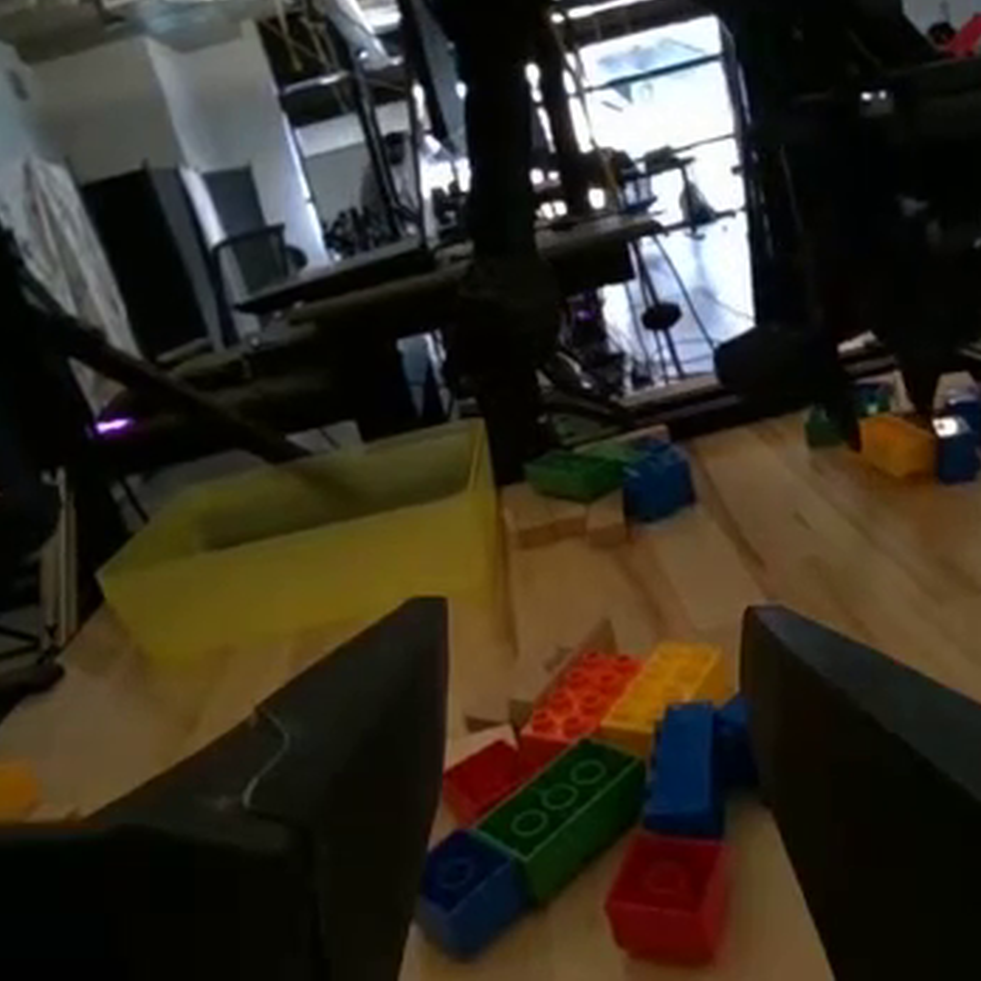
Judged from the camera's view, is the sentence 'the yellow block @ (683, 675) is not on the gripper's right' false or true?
false

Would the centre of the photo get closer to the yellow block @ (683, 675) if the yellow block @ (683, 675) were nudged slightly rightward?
no

